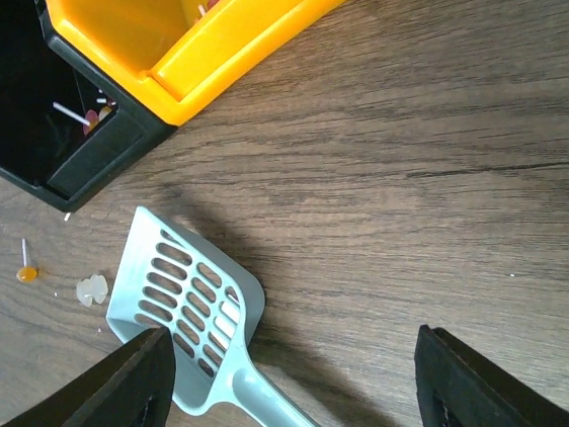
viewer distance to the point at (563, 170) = 0.135 m
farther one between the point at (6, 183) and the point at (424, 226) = The point at (6, 183)
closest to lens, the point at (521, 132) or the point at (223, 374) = The point at (521, 132)
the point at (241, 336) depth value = 0.193 m
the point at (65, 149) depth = 0.275 m
